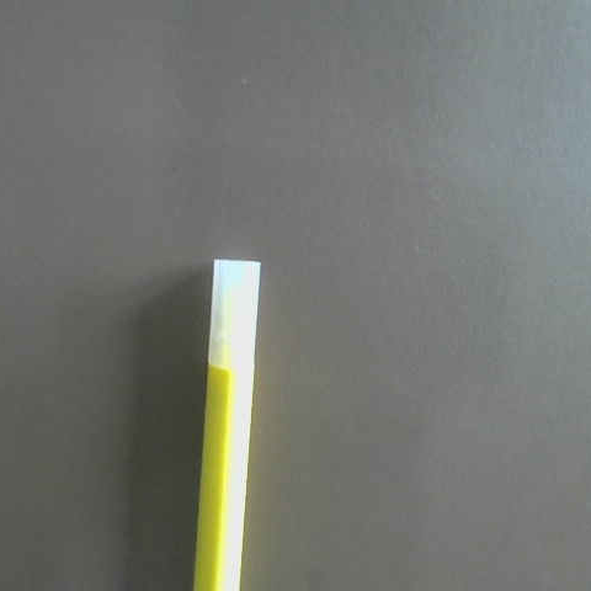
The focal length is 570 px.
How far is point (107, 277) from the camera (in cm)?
19.4
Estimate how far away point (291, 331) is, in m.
0.200
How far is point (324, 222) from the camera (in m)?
0.198
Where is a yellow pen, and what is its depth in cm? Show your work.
Position in the image: (235, 277)
Edge pixels: (205, 424), (249, 427)
Apparent span = sqrt((249 - 205)^2 + (427 - 424)^2) = 44 px
True span: about 1.5 cm
Depth = focal length * true span / apparent span = 570 * 1.5 / 44 = 19.4 cm
